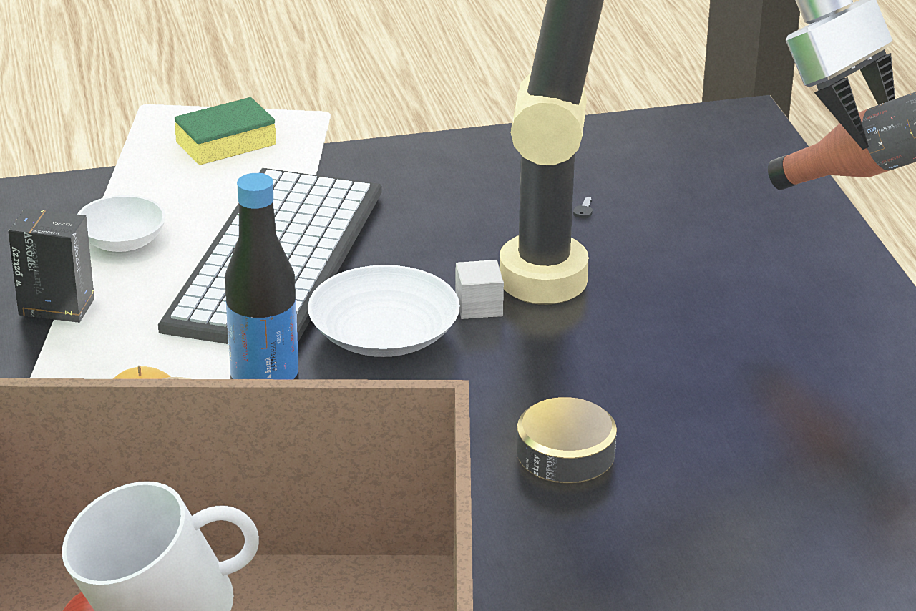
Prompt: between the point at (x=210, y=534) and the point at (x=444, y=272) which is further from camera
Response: point at (x=444, y=272)

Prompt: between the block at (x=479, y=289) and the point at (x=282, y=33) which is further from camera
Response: point at (x=282, y=33)

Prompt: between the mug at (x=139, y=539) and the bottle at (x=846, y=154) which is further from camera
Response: bottle

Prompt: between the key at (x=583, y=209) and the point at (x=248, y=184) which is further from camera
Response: key at (x=583, y=209)

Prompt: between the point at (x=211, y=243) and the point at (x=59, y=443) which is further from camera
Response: point at (x=211, y=243)

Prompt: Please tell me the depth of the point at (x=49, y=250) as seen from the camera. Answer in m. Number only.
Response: 1.99

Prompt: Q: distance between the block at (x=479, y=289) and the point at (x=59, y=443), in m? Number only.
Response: 0.49

